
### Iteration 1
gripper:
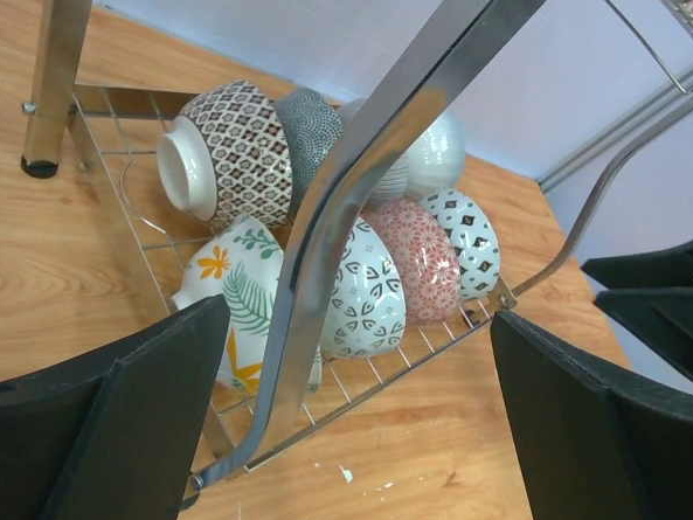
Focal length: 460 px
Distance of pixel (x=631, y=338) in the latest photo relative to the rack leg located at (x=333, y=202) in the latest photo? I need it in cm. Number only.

86.3


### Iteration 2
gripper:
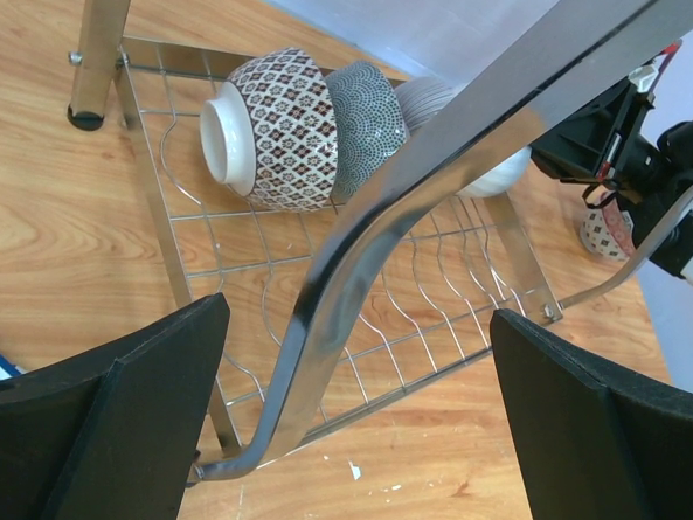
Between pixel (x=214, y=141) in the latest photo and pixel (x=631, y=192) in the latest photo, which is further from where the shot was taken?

pixel (x=631, y=192) in the latest photo

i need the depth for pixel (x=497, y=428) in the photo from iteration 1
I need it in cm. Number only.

49.3


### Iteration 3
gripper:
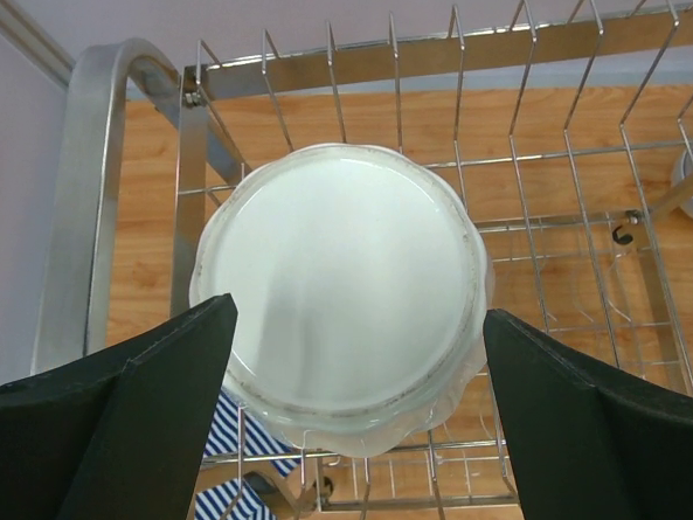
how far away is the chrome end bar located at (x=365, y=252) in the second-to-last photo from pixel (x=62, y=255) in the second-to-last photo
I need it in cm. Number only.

26.5

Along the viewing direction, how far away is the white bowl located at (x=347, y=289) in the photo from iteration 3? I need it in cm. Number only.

17.6

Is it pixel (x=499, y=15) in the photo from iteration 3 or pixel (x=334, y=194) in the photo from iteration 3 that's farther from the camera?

pixel (x=499, y=15) in the photo from iteration 3

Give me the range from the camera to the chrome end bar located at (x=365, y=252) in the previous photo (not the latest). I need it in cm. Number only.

11.5

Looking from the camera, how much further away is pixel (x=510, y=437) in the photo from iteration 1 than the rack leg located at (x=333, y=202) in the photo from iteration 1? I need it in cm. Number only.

36.3

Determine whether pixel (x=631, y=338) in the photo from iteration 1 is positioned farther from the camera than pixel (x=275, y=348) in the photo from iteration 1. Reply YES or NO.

YES

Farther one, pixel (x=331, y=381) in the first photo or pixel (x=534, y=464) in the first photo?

pixel (x=331, y=381) in the first photo

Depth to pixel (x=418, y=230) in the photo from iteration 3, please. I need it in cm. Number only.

18.0

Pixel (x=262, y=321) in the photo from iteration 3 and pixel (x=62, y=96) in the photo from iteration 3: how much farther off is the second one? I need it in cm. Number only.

49.8

